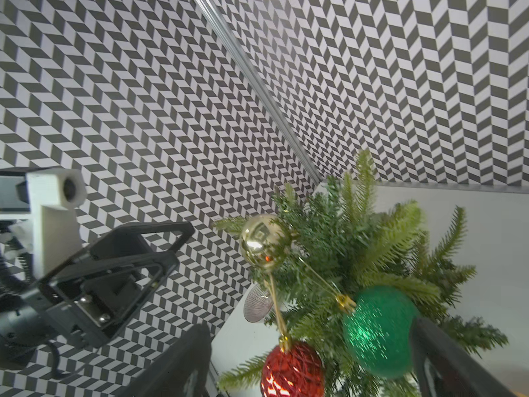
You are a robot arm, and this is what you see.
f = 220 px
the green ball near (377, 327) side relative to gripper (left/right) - right
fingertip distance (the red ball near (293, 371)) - 4.9 inches
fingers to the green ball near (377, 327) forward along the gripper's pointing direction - 1.6 inches
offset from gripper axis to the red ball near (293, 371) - left by 0.1 inches; down by 4.6 inches
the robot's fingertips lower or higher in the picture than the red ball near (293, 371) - higher
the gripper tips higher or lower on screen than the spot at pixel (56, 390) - higher
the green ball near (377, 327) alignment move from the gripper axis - right by 2.2 inches; down by 2.0 inches
